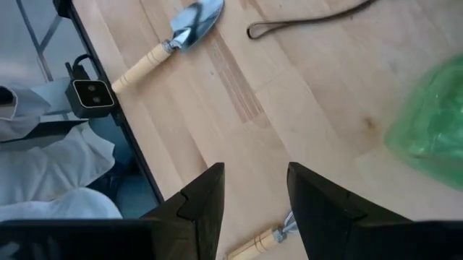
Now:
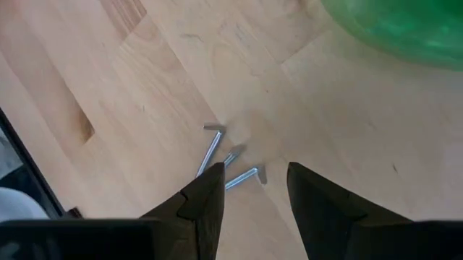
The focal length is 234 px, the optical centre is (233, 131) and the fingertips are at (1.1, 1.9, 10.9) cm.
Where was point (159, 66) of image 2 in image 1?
[267, 144]
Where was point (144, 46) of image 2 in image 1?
[258, 130]
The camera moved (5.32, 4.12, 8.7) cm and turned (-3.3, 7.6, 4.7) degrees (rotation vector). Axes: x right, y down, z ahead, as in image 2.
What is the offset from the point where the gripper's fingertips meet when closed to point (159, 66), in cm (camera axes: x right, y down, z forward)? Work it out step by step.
Same point in image 1: (267, 144)
Lens distortion: small
With the camera's turn undone = (267, 144) rotated by (3.3, -7.6, -4.7) degrees = (236, 129)
Parallax in x = 236 - 159 = 77 px
Pixels from centre = 236 - 233 = 3 px
Depth = (focal length * move right - pixels from centre * move ahead) / parallax = (234 * 5.32 - 3 * 8.7) / 77 = (1244.88 - 26.1) / 77 = 1218.78 / 77 = 15.8 cm
Right of the camera = (x - centre x) * depth / focal length = (159 - 233) * 15.8 / 234 = -5.0 cm
Down from the camera = (y - centre y) * depth / focal length = (66 - 131) * 15.8 / 234 = -4.4 cm
From the fingertips = (right, down, depth) - fingertips = (-5.0, -4.4, 15.8) - (1.1, 1.9, 10.9) = (-6.1, -6.3, 4.9) cm
Between the fingers? no
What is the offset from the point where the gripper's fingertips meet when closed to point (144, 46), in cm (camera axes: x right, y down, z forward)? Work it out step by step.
Same point in image 1: (258, 130)
Lens distortion: small
With the camera's turn undone = (258, 130) rotated by (3.3, -7.6, -4.7) degrees = (226, 116)
Parallax in x = 226 - 144 = 82 px
Pixels from centre = 226 - 233 = -7 px
Depth = (focal length * move right - pixels from centre * move ahead) / parallax = (234 * 5.32 - (-7) * 8.7) / 82 = (1244.88 - (-60.9)) / 82 = 1305.78 / 82 = 15.9 cm
Right of the camera = (x - centre x) * depth / focal length = (144 - 233) * 15.9 / 234 = -6.0 cm
Down from the camera = (y - centre y) * depth / focal length = (46 - 131) * 15.9 / 234 = -5.8 cm
From the fingertips = (right, down, depth) - fingertips = (-6.0, -5.8, 15.9) - (1.1, 1.9, 10.9) = (-7.1, -7.7, 5.0) cm
Between the fingers? no
